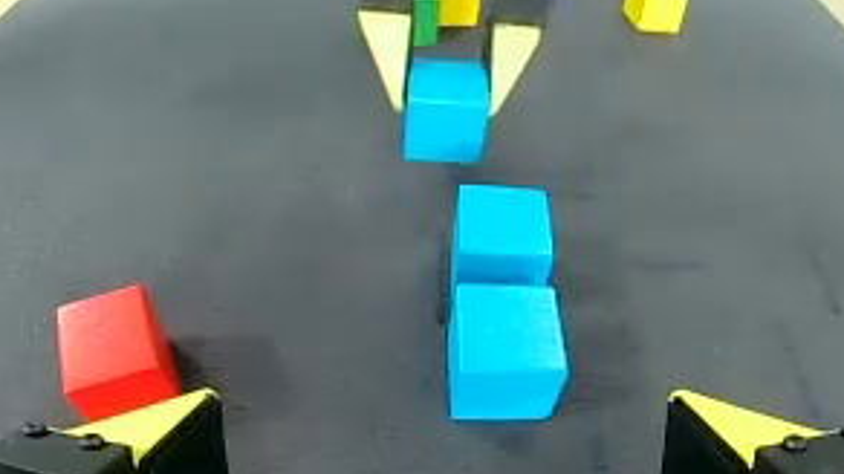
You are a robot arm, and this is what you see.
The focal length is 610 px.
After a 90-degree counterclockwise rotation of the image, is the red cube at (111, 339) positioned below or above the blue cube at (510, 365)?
below
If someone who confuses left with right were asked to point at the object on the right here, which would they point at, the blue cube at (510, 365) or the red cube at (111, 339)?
the red cube
